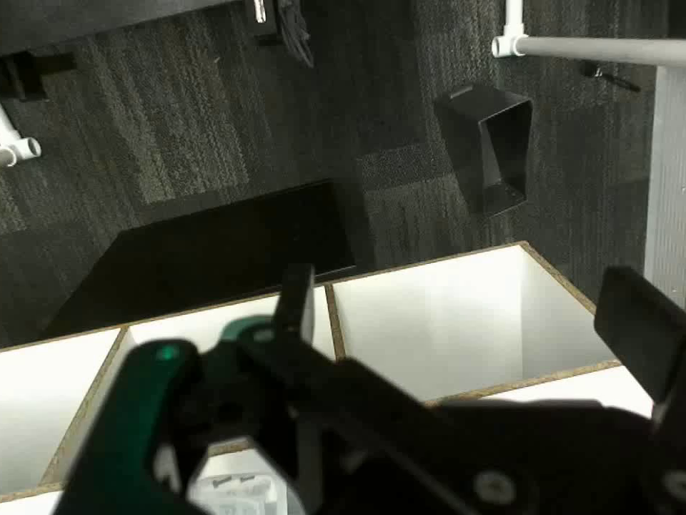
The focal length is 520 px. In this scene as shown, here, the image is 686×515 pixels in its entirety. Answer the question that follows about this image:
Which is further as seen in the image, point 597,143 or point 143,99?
point 597,143

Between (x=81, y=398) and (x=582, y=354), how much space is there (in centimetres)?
71.6

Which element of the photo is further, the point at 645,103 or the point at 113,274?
the point at 645,103

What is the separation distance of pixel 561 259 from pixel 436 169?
0.43m

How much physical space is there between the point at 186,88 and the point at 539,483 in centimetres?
115.1

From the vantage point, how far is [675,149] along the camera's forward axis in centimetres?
125.8

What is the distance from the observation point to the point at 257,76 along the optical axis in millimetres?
1104

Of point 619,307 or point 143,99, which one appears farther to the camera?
point 143,99

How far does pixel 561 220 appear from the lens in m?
1.31

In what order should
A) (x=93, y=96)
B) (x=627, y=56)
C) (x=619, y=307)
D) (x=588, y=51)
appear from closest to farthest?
1. (x=619, y=307)
2. (x=627, y=56)
3. (x=588, y=51)
4. (x=93, y=96)

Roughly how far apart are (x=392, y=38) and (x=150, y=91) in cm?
51.3

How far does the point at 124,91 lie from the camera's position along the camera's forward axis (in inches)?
43.07

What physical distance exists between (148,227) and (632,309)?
117.3 centimetres

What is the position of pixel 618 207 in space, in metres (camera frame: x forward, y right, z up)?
(1.309, 0.698, 0.126)

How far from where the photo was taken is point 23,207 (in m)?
1.17

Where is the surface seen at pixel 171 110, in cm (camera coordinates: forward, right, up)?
(111.6, -36.0, 30.9)

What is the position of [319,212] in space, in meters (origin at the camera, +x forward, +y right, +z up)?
(1.008, -0.044, 0.086)

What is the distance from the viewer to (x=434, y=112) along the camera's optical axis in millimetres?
1164

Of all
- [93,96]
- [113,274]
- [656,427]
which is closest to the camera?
[656,427]

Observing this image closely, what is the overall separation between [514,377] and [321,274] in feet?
1.23

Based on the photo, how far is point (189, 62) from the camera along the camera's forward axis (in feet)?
3.55

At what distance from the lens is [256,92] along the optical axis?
1115 mm

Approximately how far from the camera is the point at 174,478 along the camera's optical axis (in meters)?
0.08
